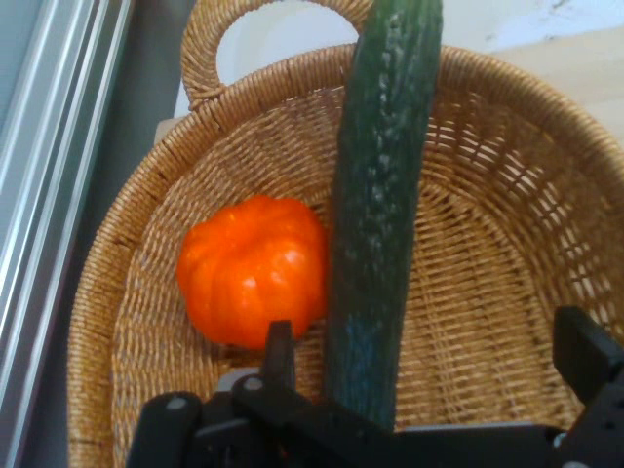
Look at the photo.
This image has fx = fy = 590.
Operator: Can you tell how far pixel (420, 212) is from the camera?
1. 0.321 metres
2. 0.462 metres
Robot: 1.
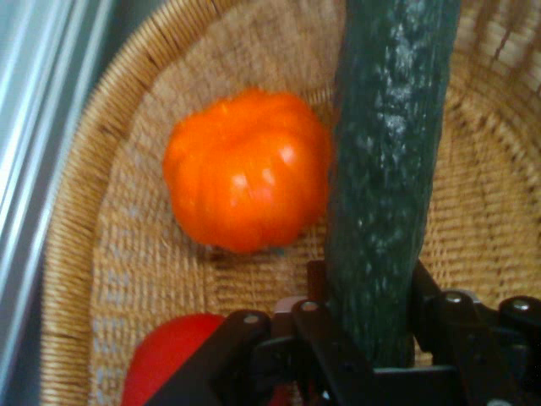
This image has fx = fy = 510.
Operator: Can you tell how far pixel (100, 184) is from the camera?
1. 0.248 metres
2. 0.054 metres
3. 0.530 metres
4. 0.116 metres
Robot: 1.
